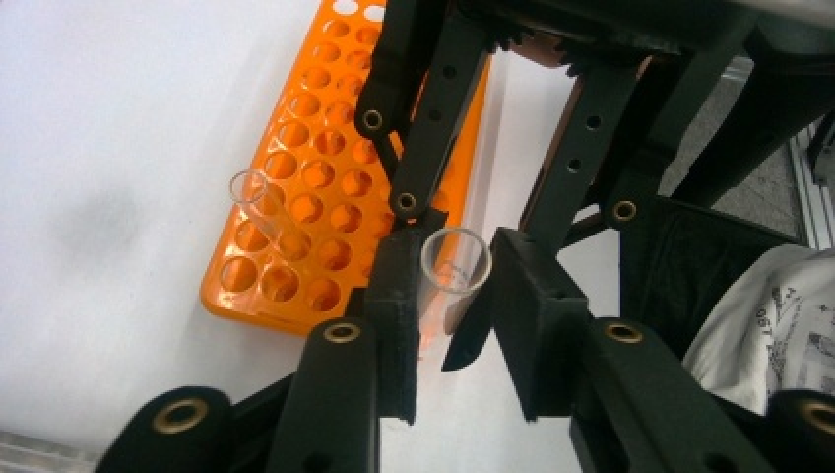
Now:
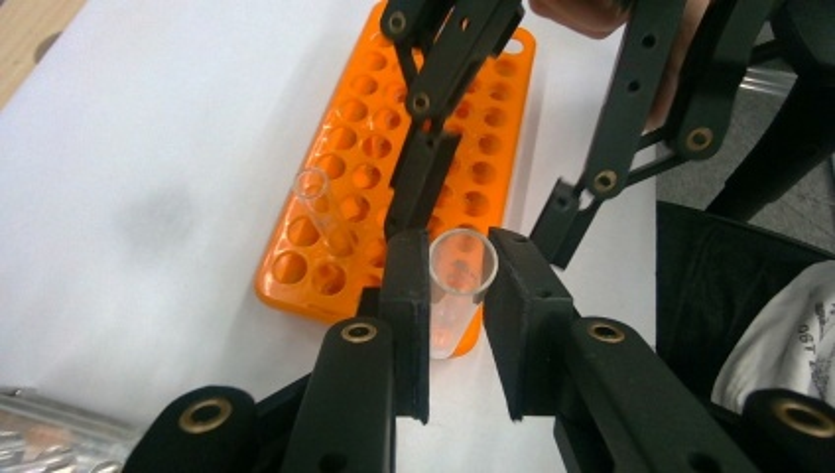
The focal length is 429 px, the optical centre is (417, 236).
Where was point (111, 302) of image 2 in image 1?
[48, 316]
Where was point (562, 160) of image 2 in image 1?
[525, 152]
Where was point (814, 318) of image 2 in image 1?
[771, 302]
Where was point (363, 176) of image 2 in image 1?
[317, 174]
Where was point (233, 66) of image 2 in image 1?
[178, 57]
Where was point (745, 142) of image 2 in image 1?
[709, 127]
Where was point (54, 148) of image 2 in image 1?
out of view
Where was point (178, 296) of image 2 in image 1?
[123, 307]
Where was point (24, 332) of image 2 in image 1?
out of view
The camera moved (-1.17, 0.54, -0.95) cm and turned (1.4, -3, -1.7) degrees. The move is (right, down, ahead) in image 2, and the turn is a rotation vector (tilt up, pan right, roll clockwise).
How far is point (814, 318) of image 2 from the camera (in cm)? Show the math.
Match in image 1: (771, 302)
Lens distortion: small
Corrected for the turn = (771, 302) rotated by (-1.4, 3, 1.7) degrees = (810, 327)
Parallax in y = 327 − 318 = 9 px, too small to triangulate
Estimated depth ≈ 33.2 cm
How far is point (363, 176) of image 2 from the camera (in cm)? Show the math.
Match in image 1: (317, 174)
Lens distortion: small
Corrected for the turn = (317, 174) rotated by (-1.4, 3, 1.7) degrees = (342, 183)
Parallax in x = 342 − 363 = -21 px
Pixels from centre = 342 − 417 = -75 px
Depth = (focal length × move right − pixels from centre × move ahead) / parallax = (429 × (-1.17) − (-75) × (-0.95)) / (-21) = (-501.93 − 71.25) / (-21) = -573.18 / (-21) = 27.3 cm
